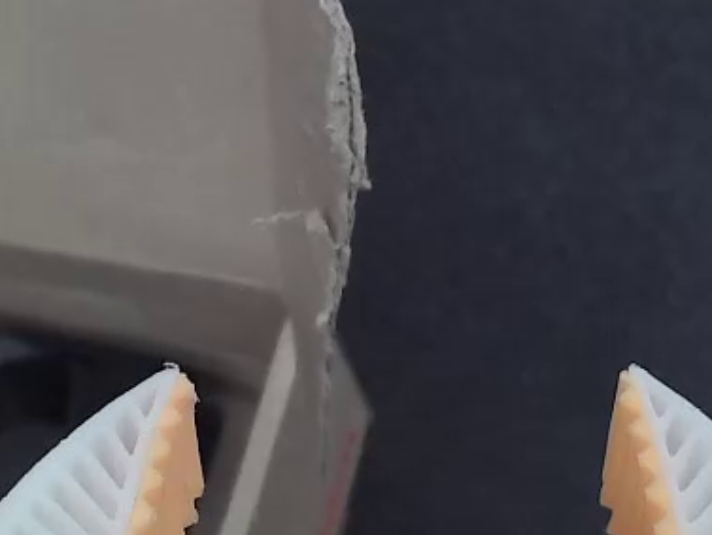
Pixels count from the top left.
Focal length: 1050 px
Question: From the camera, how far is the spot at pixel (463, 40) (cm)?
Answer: Approximately 40.2 cm.

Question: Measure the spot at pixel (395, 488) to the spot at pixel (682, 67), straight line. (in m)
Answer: My estimate is 0.194 m.

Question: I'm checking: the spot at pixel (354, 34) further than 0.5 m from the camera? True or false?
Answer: False

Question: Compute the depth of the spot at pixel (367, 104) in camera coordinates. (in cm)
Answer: Its depth is about 39.3 cm.

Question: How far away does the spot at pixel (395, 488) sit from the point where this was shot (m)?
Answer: 0.320 m, roughly.

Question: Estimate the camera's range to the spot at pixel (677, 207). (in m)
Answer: That's 0.350 m.

